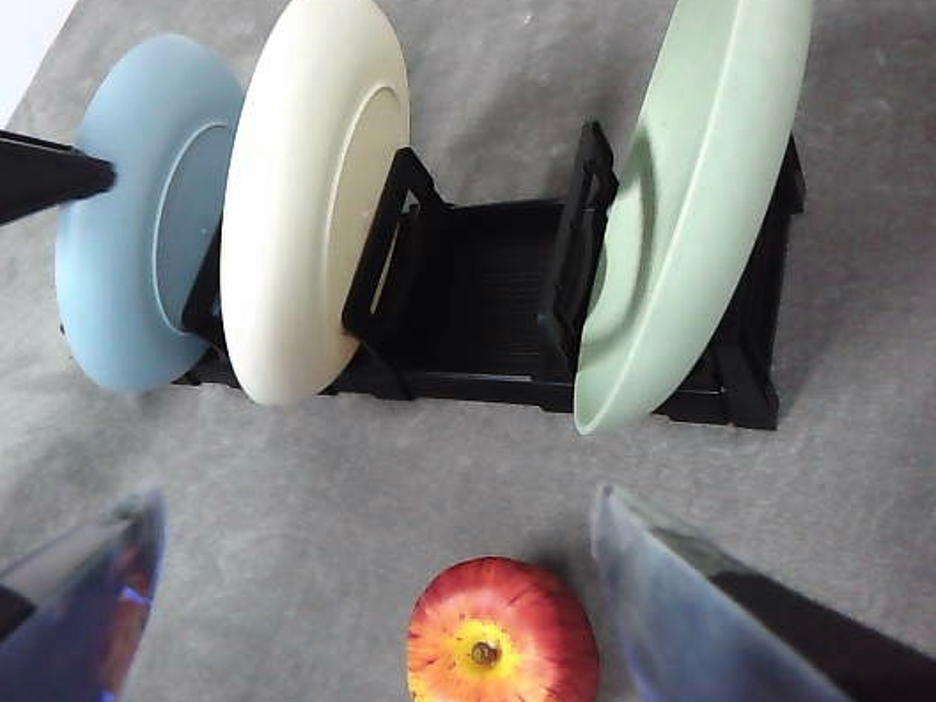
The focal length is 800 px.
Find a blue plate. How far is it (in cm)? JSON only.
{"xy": [162, 116], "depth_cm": 40.6}
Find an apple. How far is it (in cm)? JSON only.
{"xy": [504, 667], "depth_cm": 28.3}
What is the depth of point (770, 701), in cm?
8.5
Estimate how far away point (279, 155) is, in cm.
29.5
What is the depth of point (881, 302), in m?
0.327
